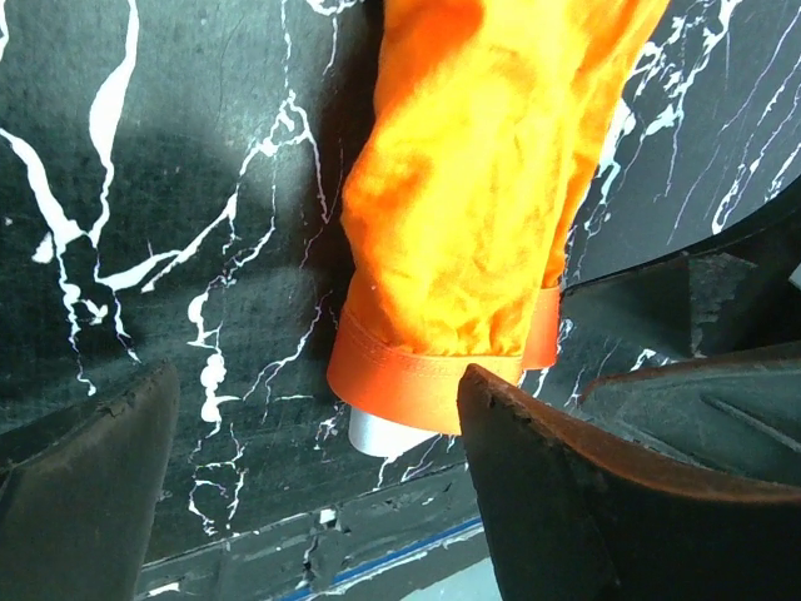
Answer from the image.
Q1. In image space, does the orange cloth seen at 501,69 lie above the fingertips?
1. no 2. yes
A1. 2

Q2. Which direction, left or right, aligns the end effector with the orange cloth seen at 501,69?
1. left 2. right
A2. 2

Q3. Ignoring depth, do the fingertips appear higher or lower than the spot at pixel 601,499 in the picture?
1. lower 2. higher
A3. 2

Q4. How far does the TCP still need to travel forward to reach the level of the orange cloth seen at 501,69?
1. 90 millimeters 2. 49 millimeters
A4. 2

